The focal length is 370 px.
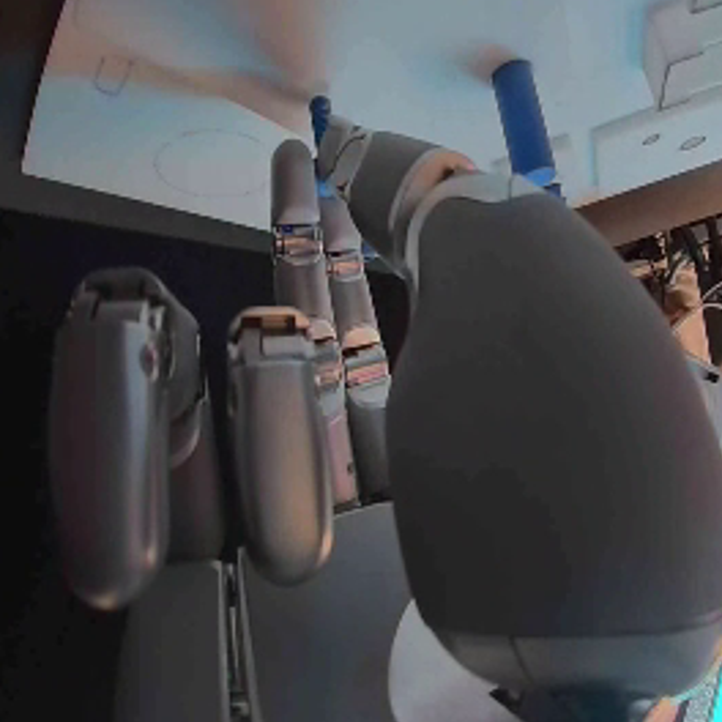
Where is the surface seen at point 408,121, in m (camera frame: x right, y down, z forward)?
(0.021, -0.091, 0.157)

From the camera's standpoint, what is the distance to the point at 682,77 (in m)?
0.095

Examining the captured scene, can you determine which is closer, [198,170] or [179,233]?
[198,170]

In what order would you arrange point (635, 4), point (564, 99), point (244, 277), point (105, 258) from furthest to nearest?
point (244, 277)
point (105, 258)
point (564, 99)
point (635, 4)

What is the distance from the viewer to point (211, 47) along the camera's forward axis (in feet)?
0.328

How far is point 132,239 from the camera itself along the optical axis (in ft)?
0.822

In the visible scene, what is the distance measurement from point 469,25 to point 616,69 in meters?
0.086

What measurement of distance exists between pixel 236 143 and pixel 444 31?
0.104m

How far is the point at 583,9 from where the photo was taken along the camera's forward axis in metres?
0.090

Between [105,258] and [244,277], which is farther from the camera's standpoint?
[244,277]

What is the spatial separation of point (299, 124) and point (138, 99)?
2.73 inches

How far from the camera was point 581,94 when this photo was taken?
0.459 ft

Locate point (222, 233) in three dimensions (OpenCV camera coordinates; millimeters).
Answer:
(-121, -83, 299)

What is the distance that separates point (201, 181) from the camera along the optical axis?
185 millimetres

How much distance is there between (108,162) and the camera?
0.486 ft

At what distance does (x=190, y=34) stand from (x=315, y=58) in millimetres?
45

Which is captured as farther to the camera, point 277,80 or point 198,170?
point 198,170

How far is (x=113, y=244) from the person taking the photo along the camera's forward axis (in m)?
0.241

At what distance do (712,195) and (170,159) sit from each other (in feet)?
2.106

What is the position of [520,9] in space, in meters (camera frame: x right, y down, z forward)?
(0.053, -0.097, 0.093)

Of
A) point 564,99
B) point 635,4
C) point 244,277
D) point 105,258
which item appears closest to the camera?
point 635,4

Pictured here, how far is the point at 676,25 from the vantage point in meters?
0.079
